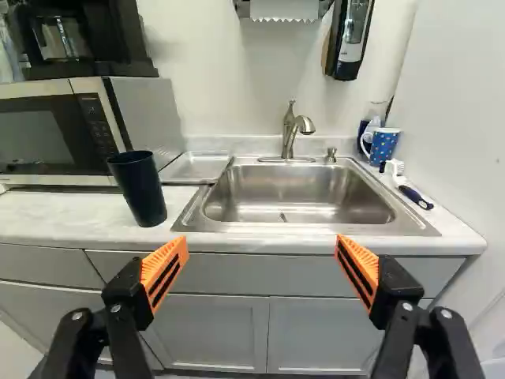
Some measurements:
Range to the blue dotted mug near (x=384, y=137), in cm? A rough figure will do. 70 cm
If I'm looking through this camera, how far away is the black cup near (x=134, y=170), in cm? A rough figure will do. 38 cm
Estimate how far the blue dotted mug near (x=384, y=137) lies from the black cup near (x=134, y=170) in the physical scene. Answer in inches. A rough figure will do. 32 in
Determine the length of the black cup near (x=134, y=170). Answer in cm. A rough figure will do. 18 cm
